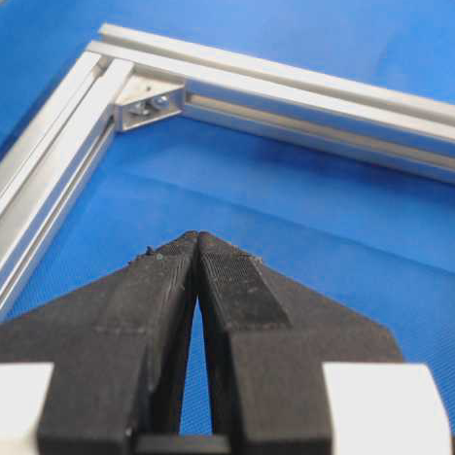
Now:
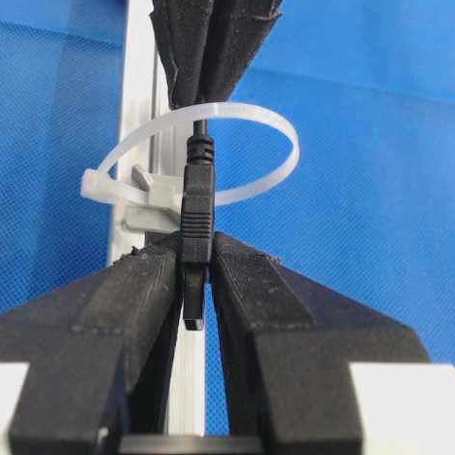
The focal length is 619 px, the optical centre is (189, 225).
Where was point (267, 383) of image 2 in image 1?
on the gripper
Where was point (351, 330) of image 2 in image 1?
on the gripper
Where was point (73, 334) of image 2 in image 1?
on the gripper
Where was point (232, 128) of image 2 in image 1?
out of view
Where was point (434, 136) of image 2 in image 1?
out of view
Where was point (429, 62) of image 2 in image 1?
out of view
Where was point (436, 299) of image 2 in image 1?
out of view
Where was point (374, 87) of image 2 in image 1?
out of view
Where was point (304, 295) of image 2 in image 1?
on the gripper
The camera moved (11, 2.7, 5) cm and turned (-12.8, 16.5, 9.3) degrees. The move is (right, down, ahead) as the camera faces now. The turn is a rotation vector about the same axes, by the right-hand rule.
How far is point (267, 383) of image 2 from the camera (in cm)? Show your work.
Match in image 1: it moves with the camera, so can't triangulate
Estimated depth ≈ 6.7 cm
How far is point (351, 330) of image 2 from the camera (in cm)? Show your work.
Match in image 1: it moves with the camera, so can't triangulate
Estimated depth ≈ 7.5 cm
